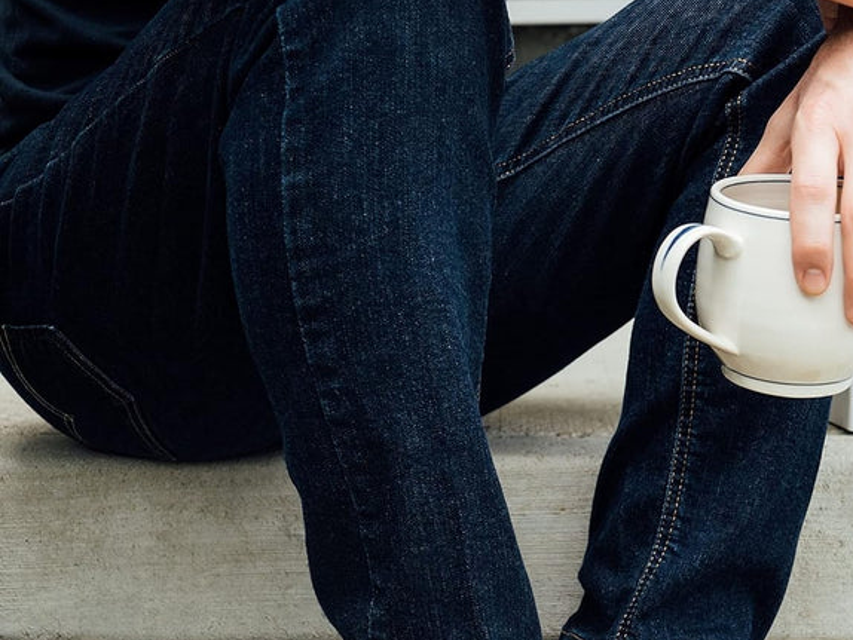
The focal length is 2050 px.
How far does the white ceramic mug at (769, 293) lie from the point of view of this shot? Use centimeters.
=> 112.9 cm
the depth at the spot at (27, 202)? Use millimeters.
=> 1312 mm
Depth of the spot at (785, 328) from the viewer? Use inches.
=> 44.6 in
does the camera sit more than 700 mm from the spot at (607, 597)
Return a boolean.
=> true
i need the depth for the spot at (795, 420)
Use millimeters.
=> 1329 mm
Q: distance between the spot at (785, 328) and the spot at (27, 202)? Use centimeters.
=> 51.0 cm
